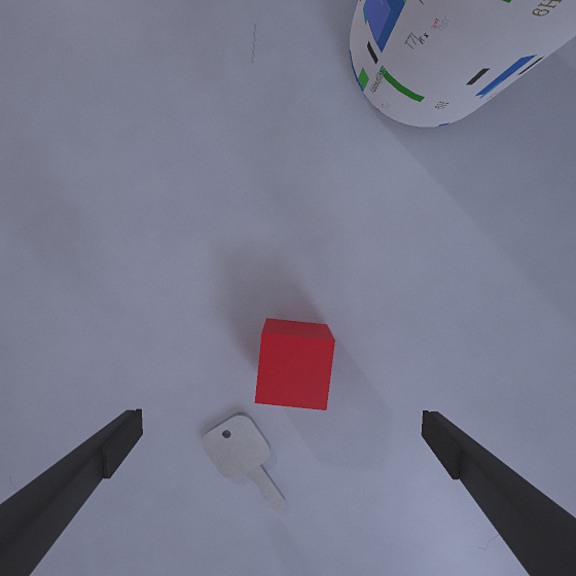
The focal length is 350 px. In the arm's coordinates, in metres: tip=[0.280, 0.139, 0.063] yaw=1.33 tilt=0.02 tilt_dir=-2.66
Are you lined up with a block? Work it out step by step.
Block: at (294, 364)
Spot straight below the gripper: (283, 400)
Error right in the image: about 0.005 m
Error up in the image: about 0.015 m
Image right, in the arm's axes = (cos(yaw), sin(yaw)) = (cos(1.33), sin(1.33)) = (0.238, 0.971)
Image up, in the arm's axes = (-sin(yaw), cos(yaw)) = (-0.971, 0.238)
Move = error right * image right + error up * image up = 0.005 * (0.238, 0.971) + 0.015 * (-0.971, 0.238) = (-0.013, 0.008) m
Goal = tip + move = (0.280, 0.139) + (-0.013, 0.008) = (0.267, 0.147) m
Distance to move = sqrt((-0.013)^2 + 0.008^2) = 0.015 m
Lined up (within 0.02 m)? 0.015 < 0.02, so yes
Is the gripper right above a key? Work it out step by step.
Key: at (243, 454)
Spot straight below the gripper: (283, 400)
Error right in the image: about -0.018 m
Error up in the image: about -0.038 m
Image right, in the arm's axes = (cos(yaw), sin(yaw)) = (cos(1.33), sin(1.33)) = (0.238, 0.971)
Image up, in the arm's axes = (-sin(yaw), cos(yaw)) = (-0.971, 0.238)
Move = error right * image right + error up * image up = -0.018 * (0.238, 0.971) + (-0.038) * (-0.971, 0.238) = (0.033, -0.027) m
Goal = tip + move = (0.280, 0.139) + (0.033, -0.027) = (0.313, 0.112) m
Distance to move = sqrt(0.033^2 + (-0.027)^2) = 0.043 m
Lined up (within 0.02 m)? 0.043 >= 0.02, so no
